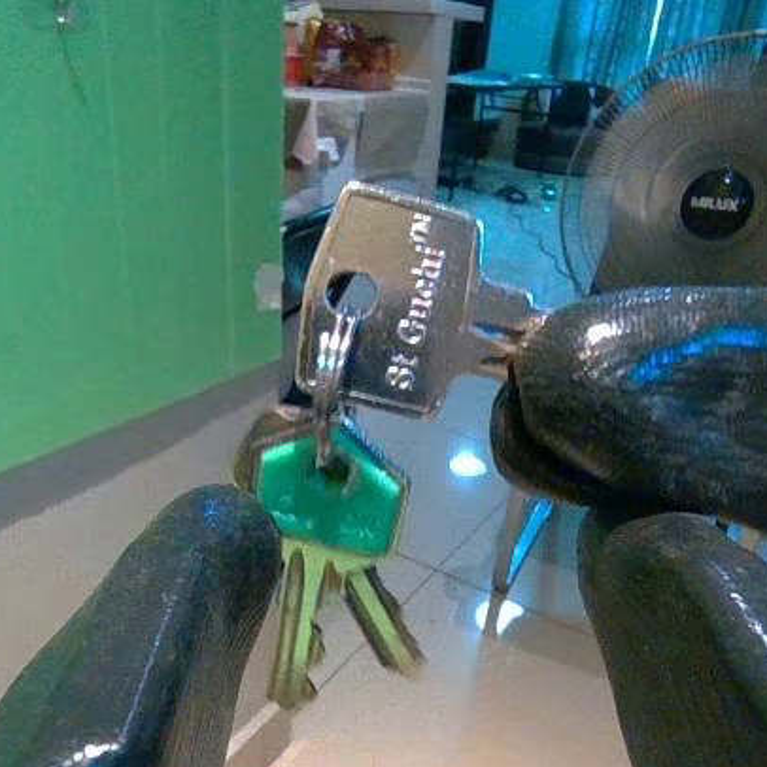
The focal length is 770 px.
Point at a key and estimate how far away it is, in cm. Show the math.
Pixel: (441, 322)
Endpoints: (393, 411), (449, 207)
Apparent size = sqrt((449 - 393)**2 + (411 - 207)**2) = 212 px
Actual size ~ 2.7 cm
Depth = focal length * actual size / apparent size = 770 * 2.7 / 212 = 9.8 cm
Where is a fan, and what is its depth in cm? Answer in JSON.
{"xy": [743, 165], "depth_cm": 106.3}
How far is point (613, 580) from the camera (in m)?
0.094
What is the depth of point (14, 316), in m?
0.521
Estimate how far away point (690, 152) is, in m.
1.097
